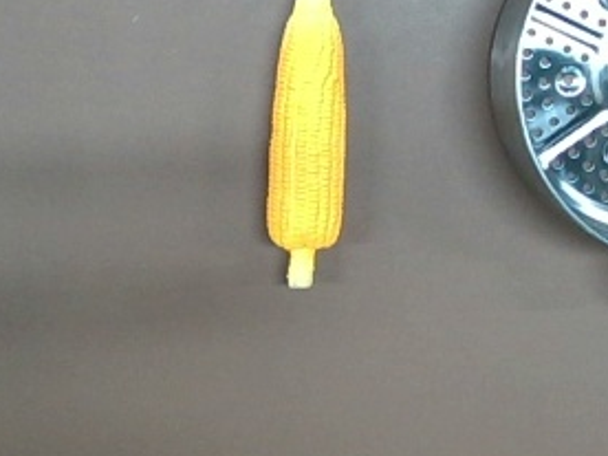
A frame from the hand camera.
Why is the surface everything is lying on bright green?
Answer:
The surface isn't bright green; it is a plain greyish brown.
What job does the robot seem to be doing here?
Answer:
Possibly picking up the corn
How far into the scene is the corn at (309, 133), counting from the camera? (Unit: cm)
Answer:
Approximately 54.4 centimeters.
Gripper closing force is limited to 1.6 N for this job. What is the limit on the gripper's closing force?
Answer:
1.6 N
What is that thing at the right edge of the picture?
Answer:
It is a round, shiny metal object with many small holes, like a strainer or steamer.
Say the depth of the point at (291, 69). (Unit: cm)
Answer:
Approximately 54.1 centimeters.
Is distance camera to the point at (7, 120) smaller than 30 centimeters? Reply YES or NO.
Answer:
NO.
